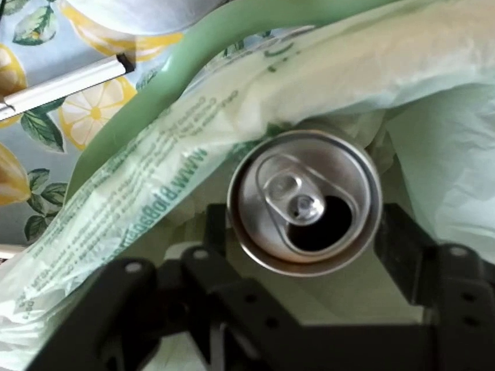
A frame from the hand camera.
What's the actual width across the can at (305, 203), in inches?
2.2 inches
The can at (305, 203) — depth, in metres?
0.152 metres
